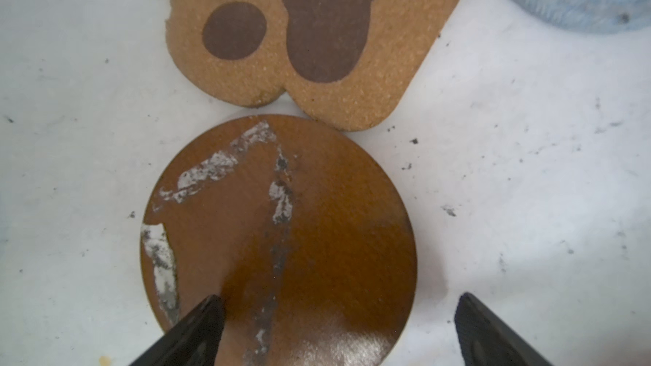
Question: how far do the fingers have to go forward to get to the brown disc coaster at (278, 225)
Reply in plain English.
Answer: Roughly 1.4 centimetres.

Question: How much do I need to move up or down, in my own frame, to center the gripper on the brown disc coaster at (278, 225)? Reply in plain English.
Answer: Roughly 2.8 centimetres up.

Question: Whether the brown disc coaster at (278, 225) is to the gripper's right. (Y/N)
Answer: N

